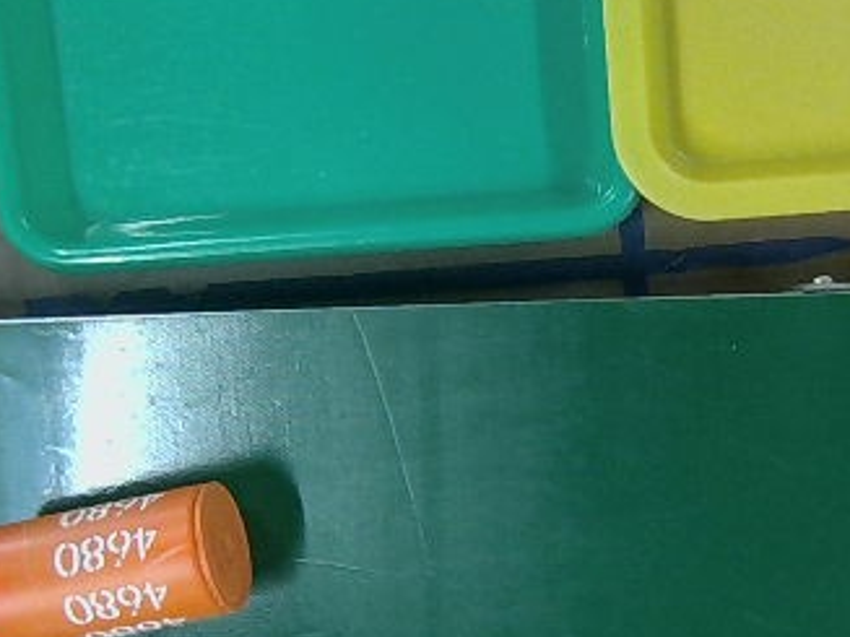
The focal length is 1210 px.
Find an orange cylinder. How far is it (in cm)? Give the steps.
Position in the image: (126, 568)
Edges: (95, 504), (124, 636)
Apparent span = sqrt((124 - 95)^2 + (636 - 504)^2) = 135 px
Real span: about 4.7 cm
Depth = focal length * real span / apparent span = 1210 * 4.7 / 135 = 42.1 cm
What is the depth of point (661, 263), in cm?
49.6
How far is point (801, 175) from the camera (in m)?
0.469
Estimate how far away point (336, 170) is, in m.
0.488
